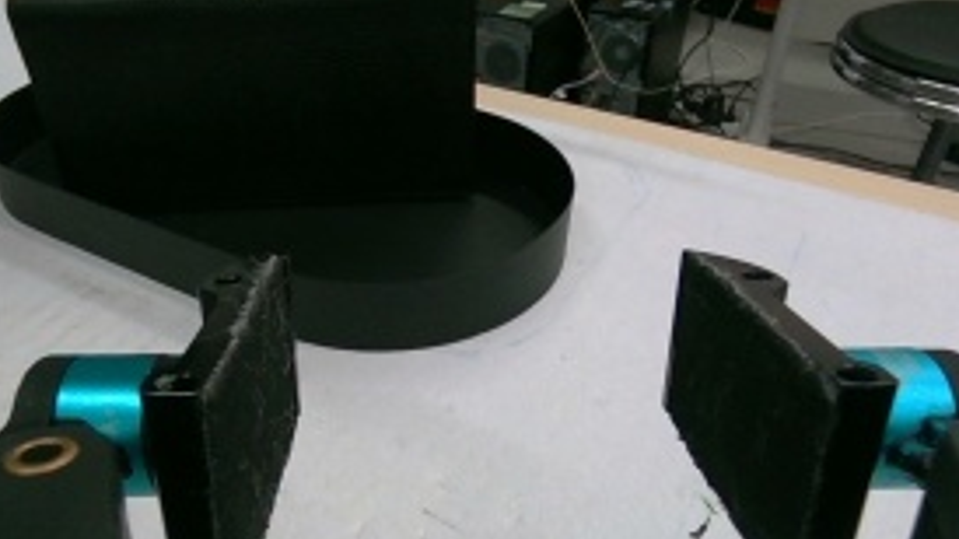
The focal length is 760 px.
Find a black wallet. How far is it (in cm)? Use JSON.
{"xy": [239, 92], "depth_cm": 32.1}
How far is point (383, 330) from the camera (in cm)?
26.7
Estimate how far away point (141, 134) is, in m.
0.33
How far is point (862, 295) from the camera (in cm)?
29.8
